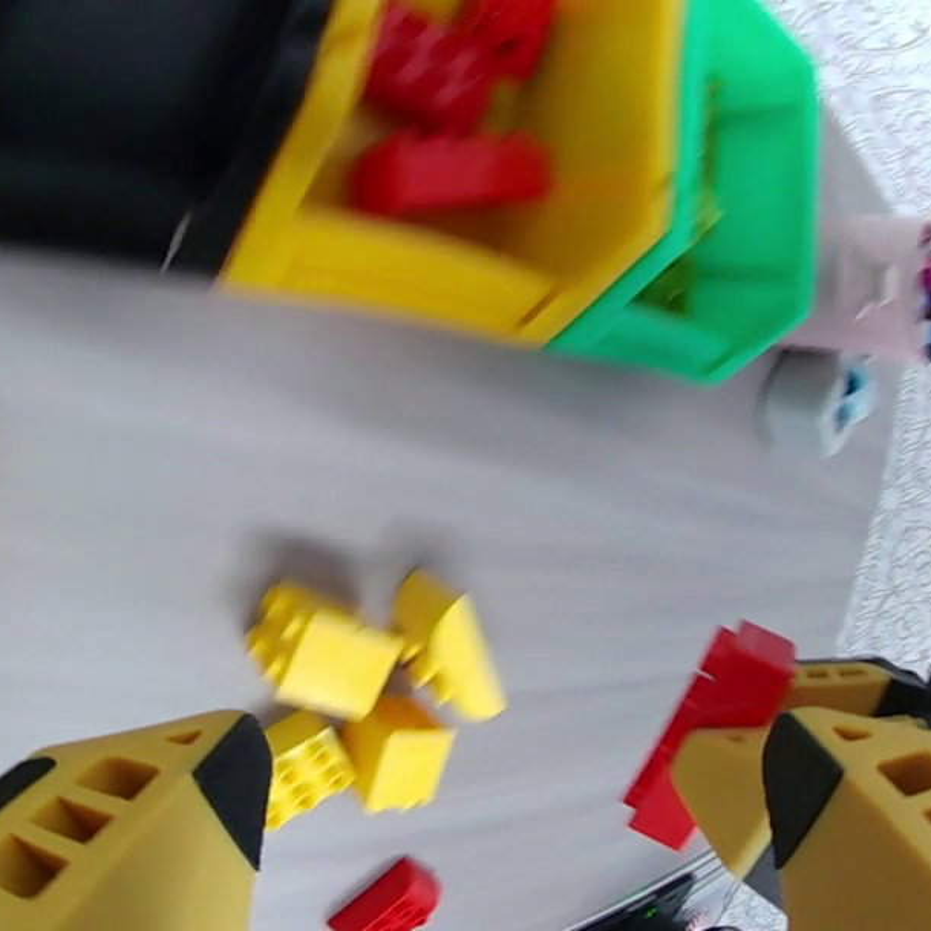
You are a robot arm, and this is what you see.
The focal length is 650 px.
<question>Which side, left or right, should the arm veer to avoid clipping the green bin @ 752,231?</question>
<answer>left</answer>
<question>Quick one, camera's view: which side of the pink cup @ 867,277 is closer to the gripper, left or right?</question>
<answer>left</answer>
